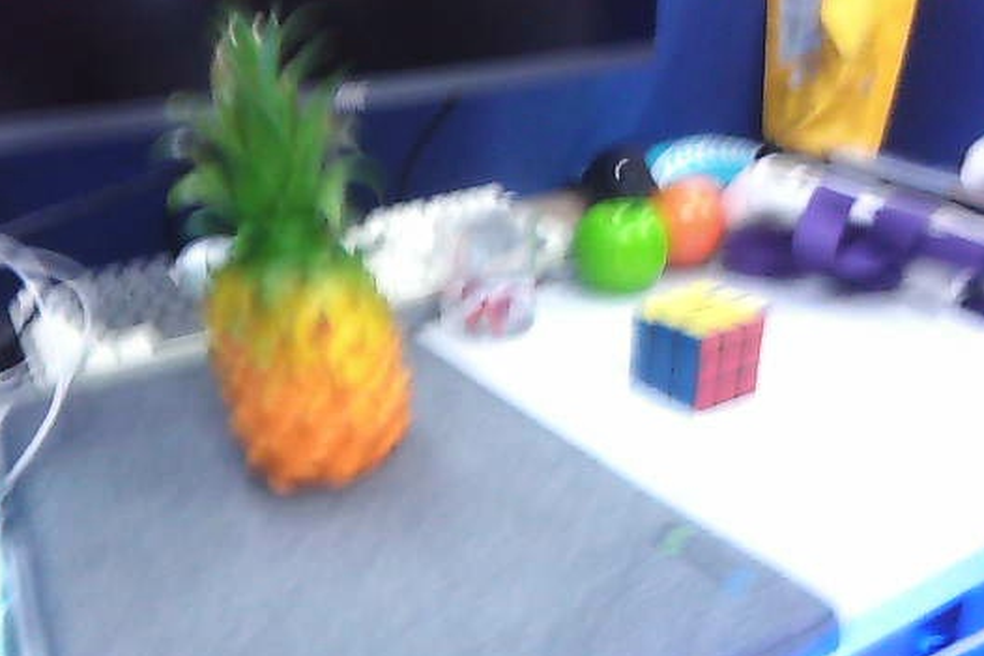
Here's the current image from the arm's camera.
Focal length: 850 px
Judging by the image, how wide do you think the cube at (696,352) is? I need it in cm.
7.6cm
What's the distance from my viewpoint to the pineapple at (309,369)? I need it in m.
0.396m
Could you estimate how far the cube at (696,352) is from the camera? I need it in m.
0.504m
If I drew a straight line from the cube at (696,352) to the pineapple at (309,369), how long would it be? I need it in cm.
23.8cm
